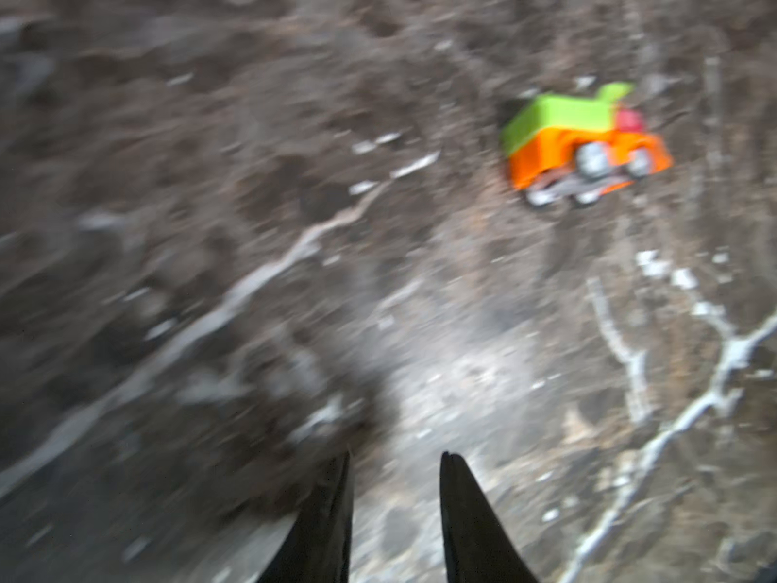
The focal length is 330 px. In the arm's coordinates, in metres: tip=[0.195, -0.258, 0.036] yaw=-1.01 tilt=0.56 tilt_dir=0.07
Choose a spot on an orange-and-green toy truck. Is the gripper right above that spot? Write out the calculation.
Orange-and-green toy truck: at (577, 146)
Going straight down, the gripper lands at: (377, 433)
Gap right in the image ≈ 0.062 m
Gap up in the image ≈ 0.092 m
Image right, in the arm's axes = (cos(yaw), sin(yaw)) = (cos(-1.01), sin(-1.01)) = (0.532, -0.847)
Image up, in the arm's axes = (-sin(yaw), cos(yaw)) = (0.847, 0.532)
Move = gap right * image right + gap up * image up = 0.062 * (0.532, -0.847) + 0.092 * (0.847, 0.532) = (0.111, -0.004) m
Target = tip + move = (0.195, -0.258) + (0.111, -0.004) = (0.306, -0.262) m
Length of the move = sqrt(0.111^2 + (-0.004)^2) = 0.111 m
Lined up (within 0.02 m)? 0.111 >= 0.02, so no
